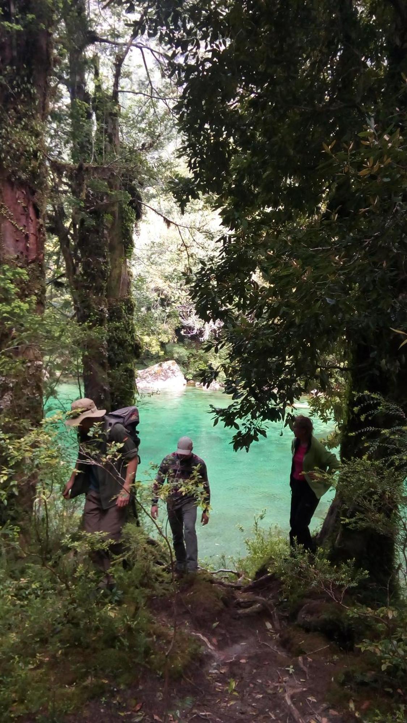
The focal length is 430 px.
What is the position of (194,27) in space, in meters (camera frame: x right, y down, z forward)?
(-0.07, -2.55, 3.31)

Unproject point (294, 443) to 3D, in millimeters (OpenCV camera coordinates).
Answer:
(939, 851, 4496)

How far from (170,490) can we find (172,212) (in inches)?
387

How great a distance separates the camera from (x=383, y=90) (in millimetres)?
3264

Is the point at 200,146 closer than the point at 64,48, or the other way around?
the point at 200,146

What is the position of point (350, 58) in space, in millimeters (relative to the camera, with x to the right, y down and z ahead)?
(1107, -2283, 3275)

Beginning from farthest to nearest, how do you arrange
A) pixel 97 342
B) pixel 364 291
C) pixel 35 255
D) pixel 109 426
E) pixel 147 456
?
pixel 147 456 > pixel 97 342 > pixel 35 255 > pixel 109 426 > pixel 364 291

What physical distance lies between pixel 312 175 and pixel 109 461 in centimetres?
272

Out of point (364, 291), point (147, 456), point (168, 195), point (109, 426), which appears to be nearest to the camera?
point (364, 291)

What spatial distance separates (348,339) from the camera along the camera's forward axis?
3.53 metres

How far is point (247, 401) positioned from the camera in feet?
10.3

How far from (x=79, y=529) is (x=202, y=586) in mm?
1280

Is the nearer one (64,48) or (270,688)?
(270,688)

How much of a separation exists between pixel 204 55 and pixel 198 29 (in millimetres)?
302

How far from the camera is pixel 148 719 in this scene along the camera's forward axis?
2371 mm

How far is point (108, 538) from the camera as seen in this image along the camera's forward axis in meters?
3.54

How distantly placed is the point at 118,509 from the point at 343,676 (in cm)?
195

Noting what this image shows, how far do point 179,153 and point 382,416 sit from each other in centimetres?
319

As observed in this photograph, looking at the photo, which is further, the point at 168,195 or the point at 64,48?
the point at 168,195

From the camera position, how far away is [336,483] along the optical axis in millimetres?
2965

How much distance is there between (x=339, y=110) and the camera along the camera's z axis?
3.18 m

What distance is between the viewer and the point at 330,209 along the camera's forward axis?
3.75 m

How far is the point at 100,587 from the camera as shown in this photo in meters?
3.31
